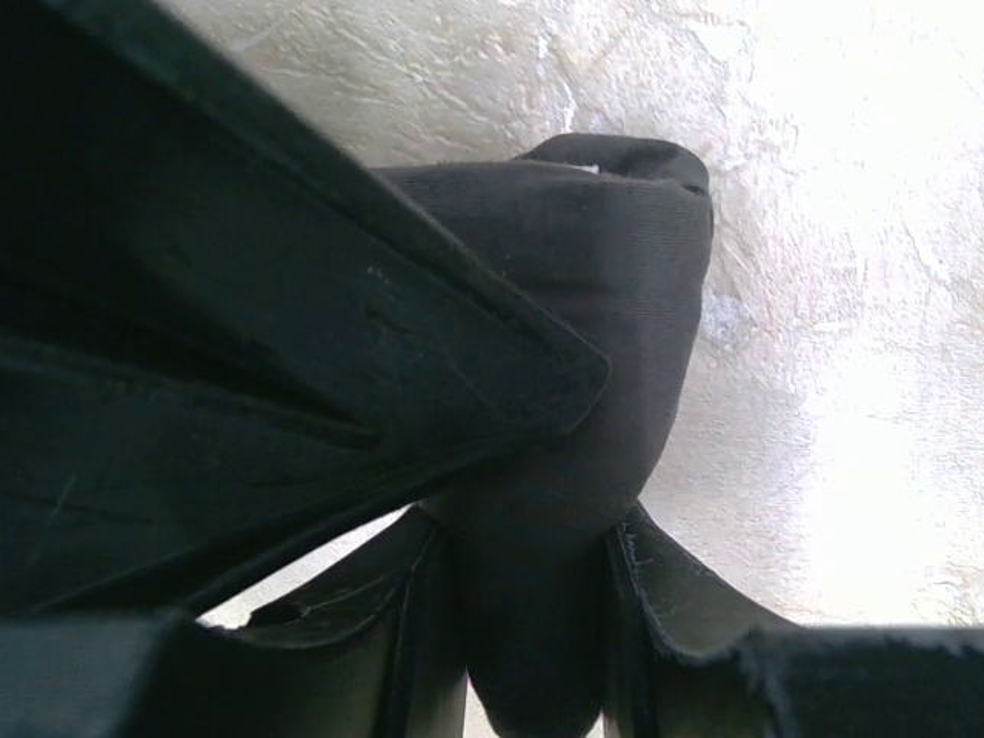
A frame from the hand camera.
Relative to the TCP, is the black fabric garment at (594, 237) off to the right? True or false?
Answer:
True.
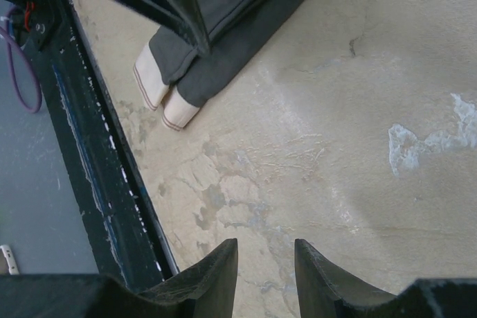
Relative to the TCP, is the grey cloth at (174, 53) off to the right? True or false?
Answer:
False.
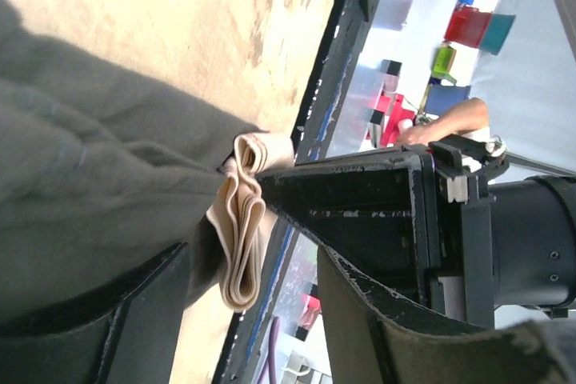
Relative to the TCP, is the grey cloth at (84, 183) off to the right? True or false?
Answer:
False.
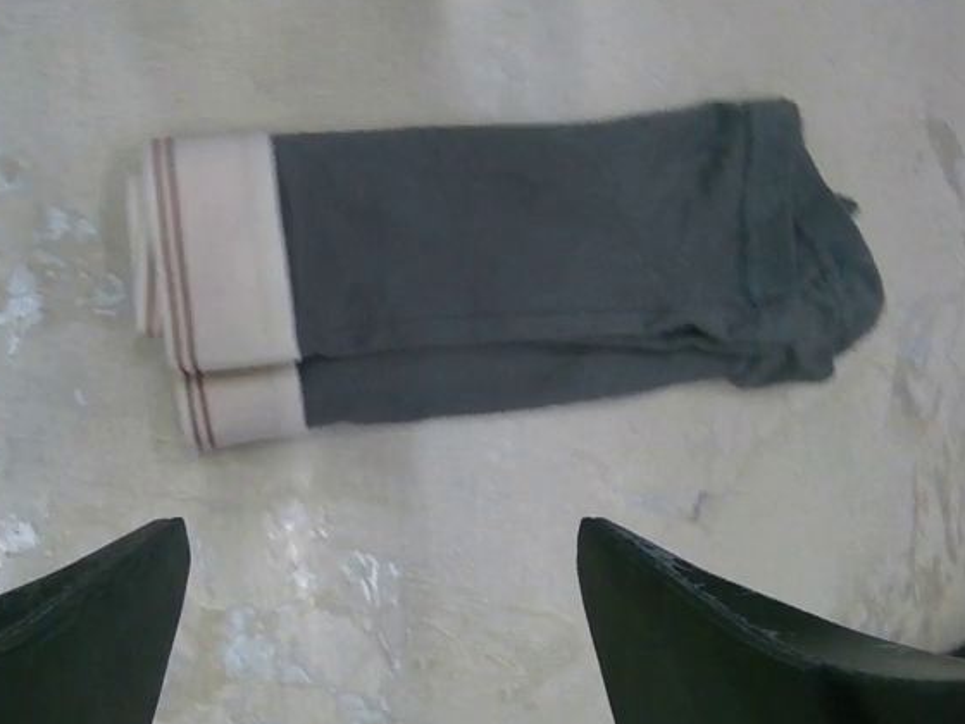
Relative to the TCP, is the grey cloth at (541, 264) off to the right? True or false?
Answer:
True.
